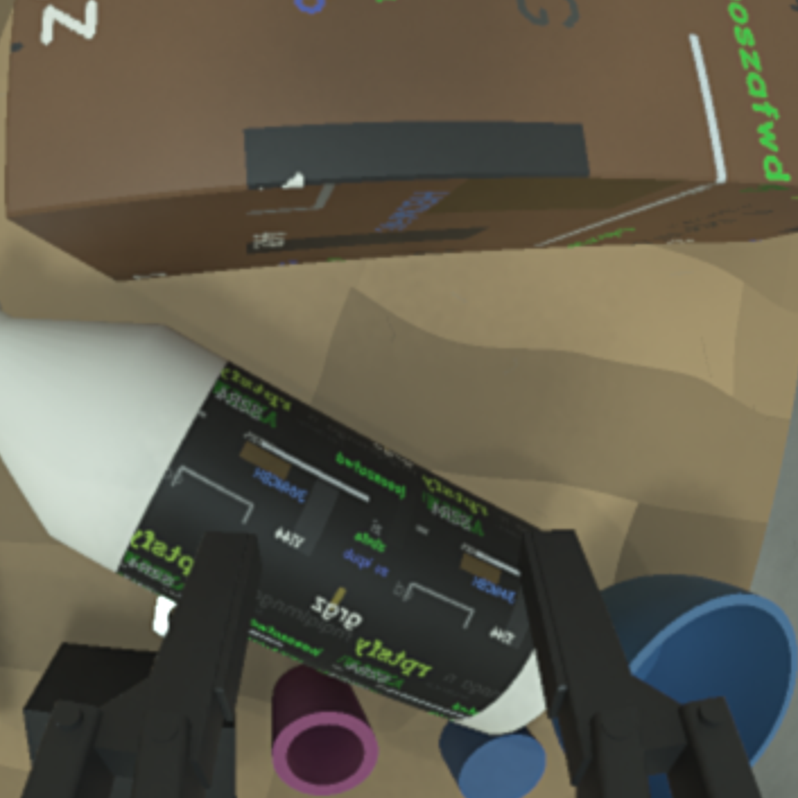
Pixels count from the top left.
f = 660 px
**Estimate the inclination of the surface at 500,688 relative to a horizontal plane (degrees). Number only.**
16

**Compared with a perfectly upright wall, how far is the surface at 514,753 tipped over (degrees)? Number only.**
90

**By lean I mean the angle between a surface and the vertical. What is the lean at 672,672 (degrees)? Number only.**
28

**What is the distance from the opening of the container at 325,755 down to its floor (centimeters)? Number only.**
3

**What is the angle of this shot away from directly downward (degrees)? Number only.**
14

